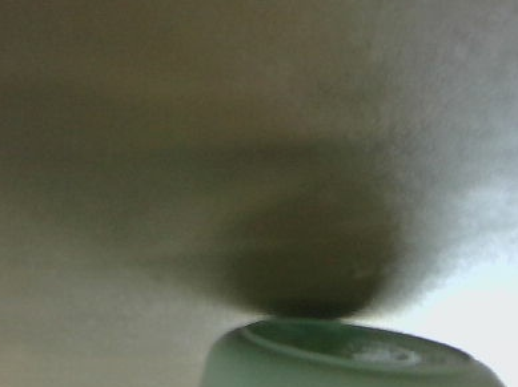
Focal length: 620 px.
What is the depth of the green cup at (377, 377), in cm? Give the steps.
True size: about 4.9 cm
Opposite edges: (203, 377), (497, 377)
Apparent size = 497 - 203 = 294 px
Distance = focal length * true size / apparent size = 620 * 4.9 / 294 = 10.3 cm
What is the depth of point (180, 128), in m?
0.068
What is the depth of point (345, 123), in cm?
6.7
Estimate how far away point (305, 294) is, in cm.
12.2
